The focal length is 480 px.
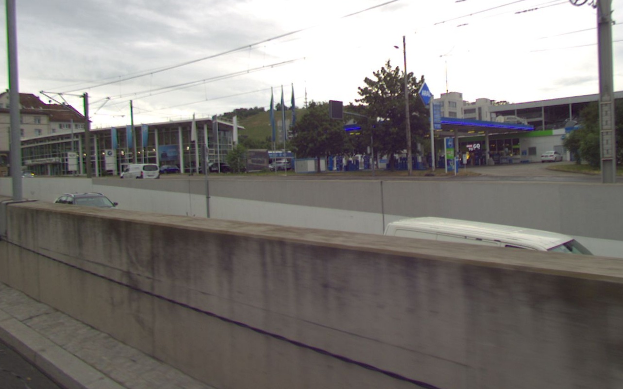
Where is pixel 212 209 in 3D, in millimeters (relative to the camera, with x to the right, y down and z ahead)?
(-3901, 564, 19811)

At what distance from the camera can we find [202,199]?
20396 millimetres

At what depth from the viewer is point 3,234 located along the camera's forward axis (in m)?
6.17

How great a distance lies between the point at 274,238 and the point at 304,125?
37.5m

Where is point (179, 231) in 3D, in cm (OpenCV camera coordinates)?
(-551, 151, 2093)

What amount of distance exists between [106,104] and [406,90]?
2542 cm

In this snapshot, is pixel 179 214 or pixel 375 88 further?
pixel 375 88

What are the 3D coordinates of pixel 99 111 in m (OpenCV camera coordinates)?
(-17.31, -6.68, 40.79)

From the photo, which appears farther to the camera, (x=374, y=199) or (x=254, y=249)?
(x=254, y=249)

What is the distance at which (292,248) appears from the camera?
16525 mm

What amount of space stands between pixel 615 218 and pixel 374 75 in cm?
3776

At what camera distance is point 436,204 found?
12.5 m

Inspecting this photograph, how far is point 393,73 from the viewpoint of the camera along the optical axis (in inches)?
1771

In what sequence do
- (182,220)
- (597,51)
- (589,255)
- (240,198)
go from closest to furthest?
(589,255), (597,51), (240,198), (182,220)

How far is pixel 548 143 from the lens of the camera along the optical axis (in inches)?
2581

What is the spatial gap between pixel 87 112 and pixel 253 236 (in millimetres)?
28383

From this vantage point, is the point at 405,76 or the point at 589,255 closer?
the point at 589,255

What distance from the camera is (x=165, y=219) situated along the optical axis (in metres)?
22.7

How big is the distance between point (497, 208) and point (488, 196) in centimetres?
36

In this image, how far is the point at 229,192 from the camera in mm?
19011

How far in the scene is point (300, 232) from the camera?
53.4 feet

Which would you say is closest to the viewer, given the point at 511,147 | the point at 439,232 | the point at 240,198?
the point at 439,232

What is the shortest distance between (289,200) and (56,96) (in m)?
29.6
